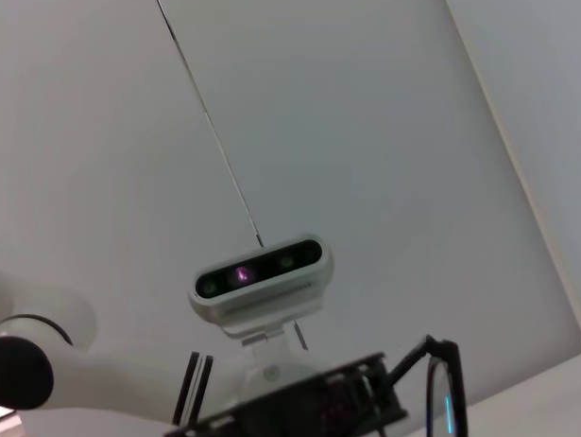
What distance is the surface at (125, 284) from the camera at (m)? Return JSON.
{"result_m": 0.737}

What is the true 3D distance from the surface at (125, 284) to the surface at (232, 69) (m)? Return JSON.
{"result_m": 0.311}

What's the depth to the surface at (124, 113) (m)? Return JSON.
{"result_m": 0.739}

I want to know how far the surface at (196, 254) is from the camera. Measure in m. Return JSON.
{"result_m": 0.747}

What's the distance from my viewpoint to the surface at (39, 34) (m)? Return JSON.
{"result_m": 0.729}

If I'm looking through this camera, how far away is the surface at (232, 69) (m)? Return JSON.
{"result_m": 0.755}

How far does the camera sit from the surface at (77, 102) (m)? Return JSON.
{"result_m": 0.734}

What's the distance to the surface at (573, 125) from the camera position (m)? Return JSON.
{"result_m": 0.675}

